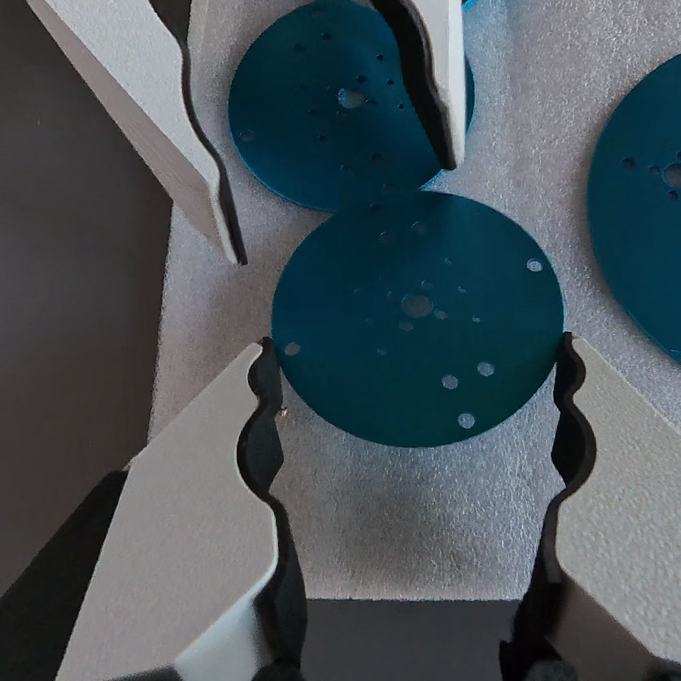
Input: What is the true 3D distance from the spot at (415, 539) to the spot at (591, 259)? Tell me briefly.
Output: About 0.096 meters.
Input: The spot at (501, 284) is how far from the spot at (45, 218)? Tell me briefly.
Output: The distance is about 0.150 meters.
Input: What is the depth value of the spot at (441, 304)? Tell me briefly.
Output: I'd estimate 0.146 meters.
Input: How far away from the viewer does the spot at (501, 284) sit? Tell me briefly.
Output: 0.146 meters from the camera.
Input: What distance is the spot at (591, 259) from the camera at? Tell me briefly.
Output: Around 0.152 meters.
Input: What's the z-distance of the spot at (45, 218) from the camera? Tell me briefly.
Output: I'd say 0.198 meters.
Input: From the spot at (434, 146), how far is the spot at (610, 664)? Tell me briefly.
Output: ~0.138 meters
